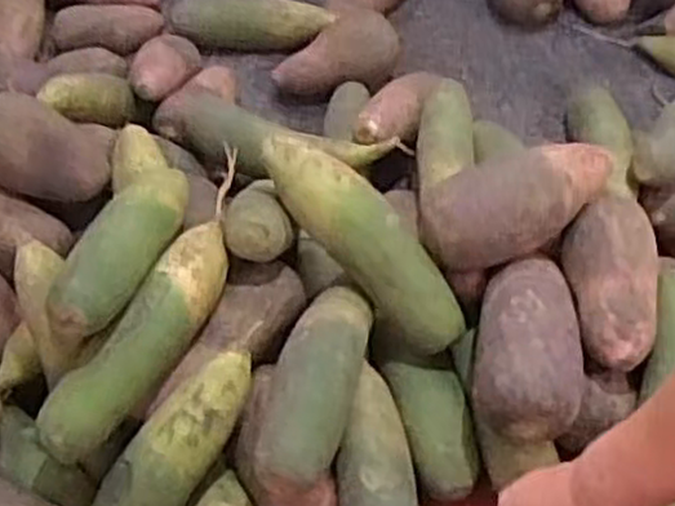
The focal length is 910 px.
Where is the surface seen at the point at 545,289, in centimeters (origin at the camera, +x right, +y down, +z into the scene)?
(15.5, 2.7, 67.8)

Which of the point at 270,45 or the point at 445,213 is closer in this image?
the point at 445,213

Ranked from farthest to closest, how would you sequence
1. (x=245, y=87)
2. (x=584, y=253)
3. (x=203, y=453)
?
(x=245, y=87) → (x=584, y=253) → (x=203, y=453)

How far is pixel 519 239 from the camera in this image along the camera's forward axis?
2.289 feet

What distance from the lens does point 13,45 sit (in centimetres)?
102.0

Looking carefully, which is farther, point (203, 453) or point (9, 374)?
point (9, 374)

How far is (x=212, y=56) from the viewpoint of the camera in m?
1.076

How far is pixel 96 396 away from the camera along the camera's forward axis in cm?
62.5

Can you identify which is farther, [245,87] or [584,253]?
[245,87]

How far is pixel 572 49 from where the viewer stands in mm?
1070

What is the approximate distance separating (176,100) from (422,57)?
289 mm

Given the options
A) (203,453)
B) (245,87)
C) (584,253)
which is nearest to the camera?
(203,453)

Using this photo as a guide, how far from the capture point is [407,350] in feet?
2.386

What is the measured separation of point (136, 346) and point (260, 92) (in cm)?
46.7

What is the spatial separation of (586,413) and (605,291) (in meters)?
0.093

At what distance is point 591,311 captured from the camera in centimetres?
69.5

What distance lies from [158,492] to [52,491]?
0.094 meters

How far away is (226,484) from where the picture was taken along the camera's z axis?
68.0 centimetres

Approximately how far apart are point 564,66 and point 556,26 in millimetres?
68

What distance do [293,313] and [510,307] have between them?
0.565 feet

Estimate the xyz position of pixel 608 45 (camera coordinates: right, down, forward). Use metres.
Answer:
(0.322, -0.246, 1.075)

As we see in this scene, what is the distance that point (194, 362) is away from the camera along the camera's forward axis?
2.238 ft

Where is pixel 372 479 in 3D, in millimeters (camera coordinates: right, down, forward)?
(25, 163, 656)
